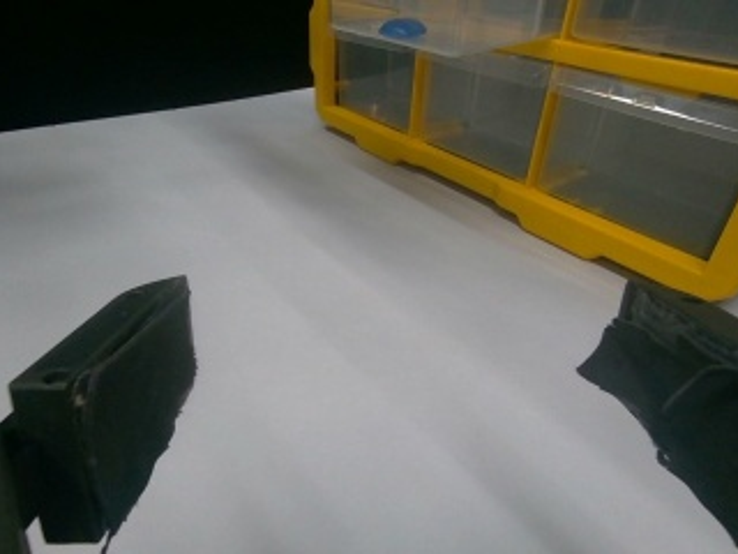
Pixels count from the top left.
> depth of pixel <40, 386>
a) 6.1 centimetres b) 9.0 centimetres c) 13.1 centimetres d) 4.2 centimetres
a) 6.1 centimetres
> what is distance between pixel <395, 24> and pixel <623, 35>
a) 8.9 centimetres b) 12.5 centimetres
b) 12.5 centimetres
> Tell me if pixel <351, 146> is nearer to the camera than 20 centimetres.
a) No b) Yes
a) No
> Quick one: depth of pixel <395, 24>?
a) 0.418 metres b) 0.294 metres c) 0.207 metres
b) 0.294 metres
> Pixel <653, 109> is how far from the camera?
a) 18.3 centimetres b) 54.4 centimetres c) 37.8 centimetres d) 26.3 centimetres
d) 26.3 centimetres
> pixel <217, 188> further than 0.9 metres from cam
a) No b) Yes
a) No
